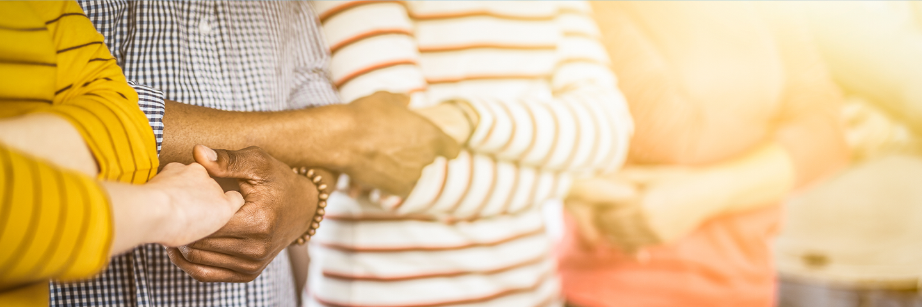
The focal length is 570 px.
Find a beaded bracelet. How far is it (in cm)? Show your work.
Pixel: (320, 203)
Edges: (309, 240), (315, 171)
Size in pixels = sqrt((315 - 309)**2 + (240 - 171)**2) = 69 px
Real size ~ 5.8 cm
Distance = focal length * real size / size in pixels = 570 * 5.8 / 69 = 47.9 cm
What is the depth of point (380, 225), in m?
0.596
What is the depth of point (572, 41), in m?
0.640
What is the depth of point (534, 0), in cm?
62.8
